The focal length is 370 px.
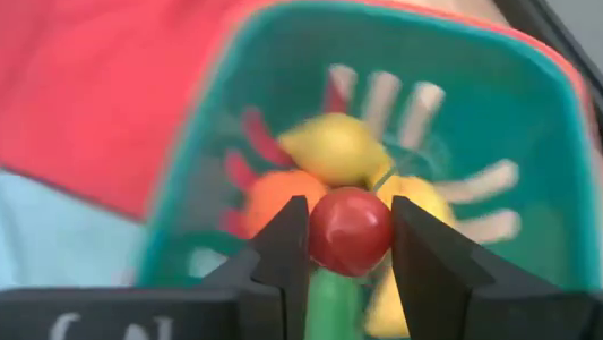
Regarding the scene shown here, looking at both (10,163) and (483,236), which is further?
(10,163)

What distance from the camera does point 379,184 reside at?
8.59 inches

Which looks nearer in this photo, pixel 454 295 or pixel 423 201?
pixel 454 295

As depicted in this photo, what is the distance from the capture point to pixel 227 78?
16.0 cm

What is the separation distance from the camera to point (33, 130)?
250mm

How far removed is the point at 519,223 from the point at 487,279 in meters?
0.135

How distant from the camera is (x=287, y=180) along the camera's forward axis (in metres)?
0.206

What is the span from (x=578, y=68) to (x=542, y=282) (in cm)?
27.3

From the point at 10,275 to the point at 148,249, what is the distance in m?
0.153

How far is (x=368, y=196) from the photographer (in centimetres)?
9.9

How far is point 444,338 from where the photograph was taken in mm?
68

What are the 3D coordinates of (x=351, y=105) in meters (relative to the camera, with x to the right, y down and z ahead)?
(0.033, -0.042, 0.240)

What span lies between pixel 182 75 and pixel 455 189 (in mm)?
204

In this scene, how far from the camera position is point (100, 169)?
0.242 m

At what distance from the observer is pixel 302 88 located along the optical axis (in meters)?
0.224

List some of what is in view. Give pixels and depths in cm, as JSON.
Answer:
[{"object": "yellow lemon", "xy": [334, 147], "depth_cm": 21.0}, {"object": "small red ball", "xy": [351, 230], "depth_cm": 9.3}]

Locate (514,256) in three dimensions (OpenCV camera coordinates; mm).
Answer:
(101, 41, 173)

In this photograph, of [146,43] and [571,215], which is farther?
[146,43]
